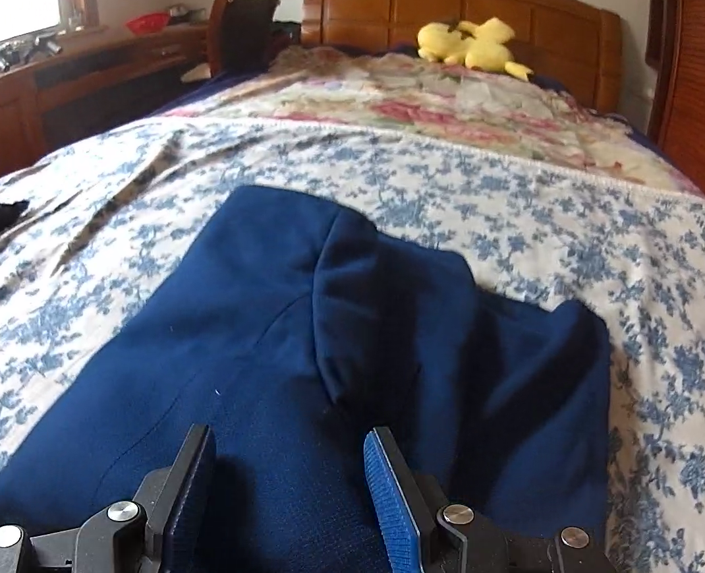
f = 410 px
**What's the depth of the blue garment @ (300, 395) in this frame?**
roughly 150 mm

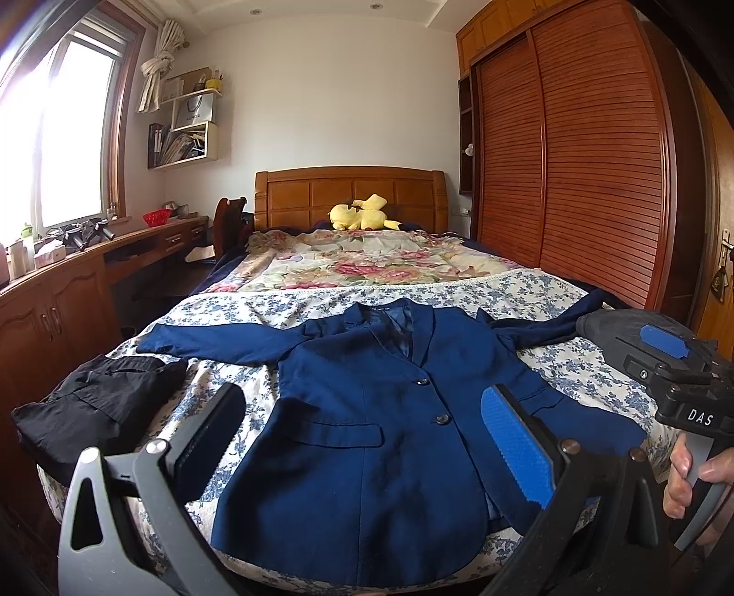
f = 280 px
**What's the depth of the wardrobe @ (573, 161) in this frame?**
roughly 837 mm

